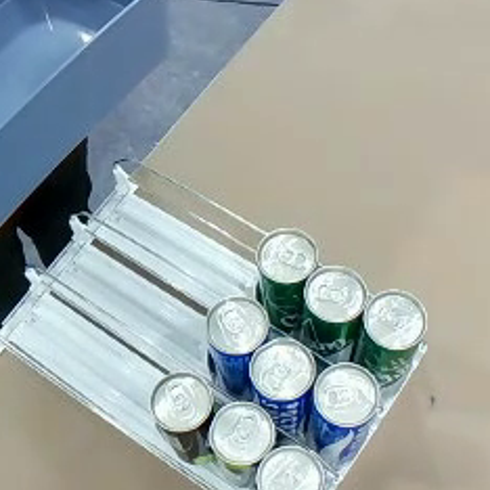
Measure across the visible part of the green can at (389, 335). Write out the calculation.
True size: about 4.7 cm
Edges: (365, 324), (418, 350)
Size in pixels = sqrt((418 - 365)^2 + (350 - 324)^2) = 59 px
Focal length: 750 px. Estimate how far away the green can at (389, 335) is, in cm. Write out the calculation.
Distance from the camera = focal length * true size / size in pixels = 750 * 4.7 / 59 = 59.7 cm
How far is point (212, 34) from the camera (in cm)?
207.9
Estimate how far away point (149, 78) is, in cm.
204.7
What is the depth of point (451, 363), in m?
0.71
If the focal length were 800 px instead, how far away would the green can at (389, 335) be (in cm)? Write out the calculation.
Distance from the camera = focal length * true size / size in pixels = 800 * 4.7 / 59 = 63.7 cm
